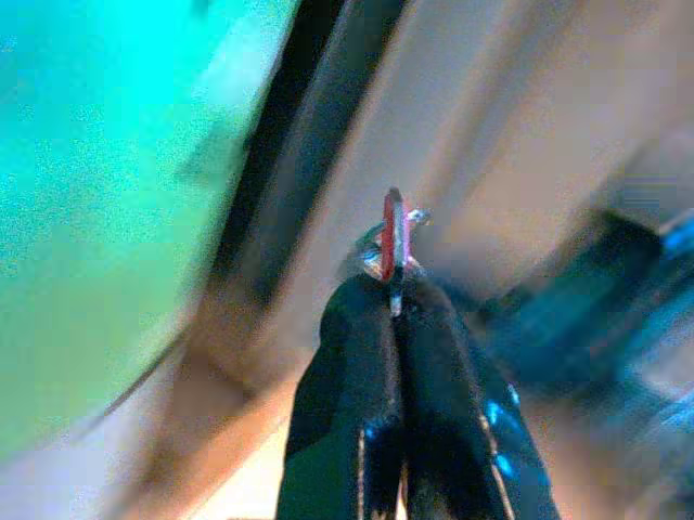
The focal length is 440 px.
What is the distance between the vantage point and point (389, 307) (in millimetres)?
80

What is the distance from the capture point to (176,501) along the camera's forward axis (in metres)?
0.837

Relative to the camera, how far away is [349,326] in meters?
0.072

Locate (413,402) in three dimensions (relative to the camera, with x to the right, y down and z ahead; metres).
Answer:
(0.009, 0.021, 0.067)

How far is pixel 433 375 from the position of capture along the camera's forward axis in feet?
0.219

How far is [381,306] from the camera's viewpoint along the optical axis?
7.8cm

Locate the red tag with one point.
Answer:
[390, 233]

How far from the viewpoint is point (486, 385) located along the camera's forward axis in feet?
0.212

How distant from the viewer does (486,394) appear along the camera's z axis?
0.063 meters

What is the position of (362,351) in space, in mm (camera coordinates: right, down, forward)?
(2, 13, 68)

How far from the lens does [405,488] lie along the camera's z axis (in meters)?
0.068
